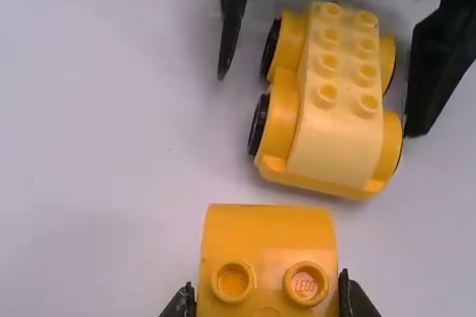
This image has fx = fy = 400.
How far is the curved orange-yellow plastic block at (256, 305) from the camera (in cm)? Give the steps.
Real size ≈ 3.1 cm
Edges: (197, 305), (338, 305)
Apparent size = 338 − 197 = 141 px
Depth = focal length × real size / apparent size = 400 × 3.1 / 141 = 8.8 cm
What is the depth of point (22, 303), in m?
0.132
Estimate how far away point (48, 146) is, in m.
0.161
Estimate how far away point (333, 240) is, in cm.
9.5
